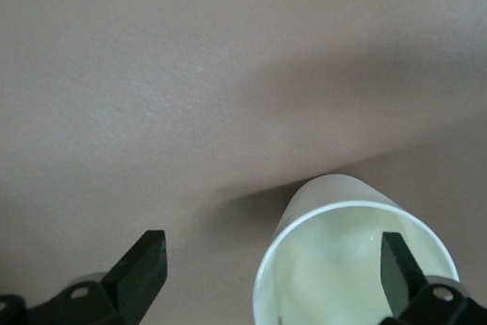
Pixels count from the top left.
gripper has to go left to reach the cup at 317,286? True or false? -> False.
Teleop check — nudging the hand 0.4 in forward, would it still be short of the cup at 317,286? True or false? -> True.
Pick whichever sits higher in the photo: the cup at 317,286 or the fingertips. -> The fingertips.
